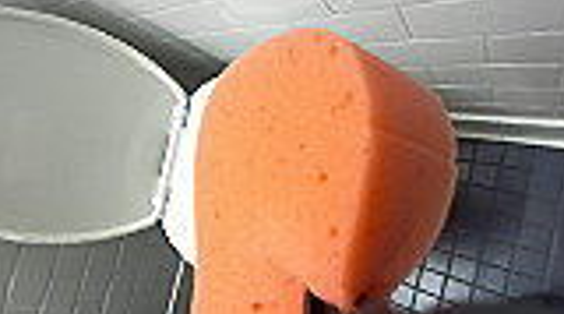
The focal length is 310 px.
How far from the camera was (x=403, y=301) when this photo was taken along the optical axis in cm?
71.0

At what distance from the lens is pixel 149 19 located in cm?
68.5

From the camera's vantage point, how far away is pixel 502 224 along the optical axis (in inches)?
24.93

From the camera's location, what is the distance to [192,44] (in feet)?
2.48

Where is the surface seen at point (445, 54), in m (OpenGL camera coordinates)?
(0.280, 0.175, -0.530)

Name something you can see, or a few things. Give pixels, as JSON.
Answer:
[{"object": "sponge", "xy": [322, 160]}]

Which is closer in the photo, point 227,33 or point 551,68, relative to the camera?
point 551,68

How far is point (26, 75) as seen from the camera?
498mm

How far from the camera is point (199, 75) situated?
97.4cm

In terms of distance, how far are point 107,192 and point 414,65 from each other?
0.64 meters

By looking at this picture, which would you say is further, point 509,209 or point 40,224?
point 509,209

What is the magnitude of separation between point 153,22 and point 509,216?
869 millimetres

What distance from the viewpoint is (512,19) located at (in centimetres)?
41.0

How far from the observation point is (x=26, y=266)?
735 mm

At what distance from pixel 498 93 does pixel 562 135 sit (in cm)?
14.8

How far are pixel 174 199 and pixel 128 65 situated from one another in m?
0.27

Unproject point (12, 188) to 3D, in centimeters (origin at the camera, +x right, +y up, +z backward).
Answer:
(-43.5, -5.1, -48.5)
